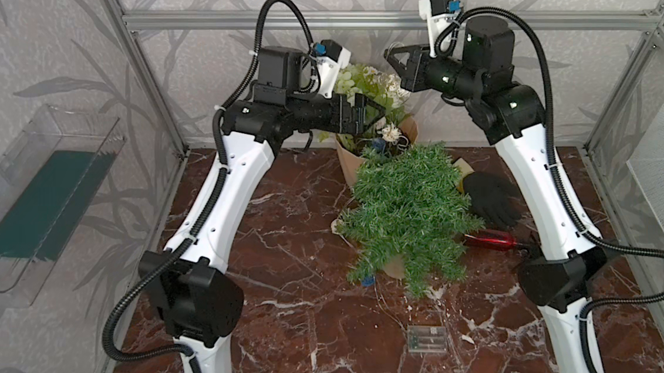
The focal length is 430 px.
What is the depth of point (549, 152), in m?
0.582
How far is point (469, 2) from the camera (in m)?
0.962
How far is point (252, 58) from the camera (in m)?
0.619
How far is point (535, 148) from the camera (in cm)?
58.2
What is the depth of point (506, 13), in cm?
65.2
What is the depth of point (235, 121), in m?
0.582
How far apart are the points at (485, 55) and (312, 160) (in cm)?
70.3
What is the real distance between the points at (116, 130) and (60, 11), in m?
0.265
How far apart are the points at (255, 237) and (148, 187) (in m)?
0.326
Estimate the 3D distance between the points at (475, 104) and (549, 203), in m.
0.167
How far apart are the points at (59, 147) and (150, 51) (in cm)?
35.3
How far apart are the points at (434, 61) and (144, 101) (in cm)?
79.3
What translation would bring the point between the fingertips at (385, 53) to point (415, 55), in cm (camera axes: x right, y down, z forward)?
4.2, 3.1, -9.3
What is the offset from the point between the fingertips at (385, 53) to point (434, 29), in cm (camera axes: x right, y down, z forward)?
7.3, -1.3, -8.1
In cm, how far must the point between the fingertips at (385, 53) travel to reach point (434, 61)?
11.2
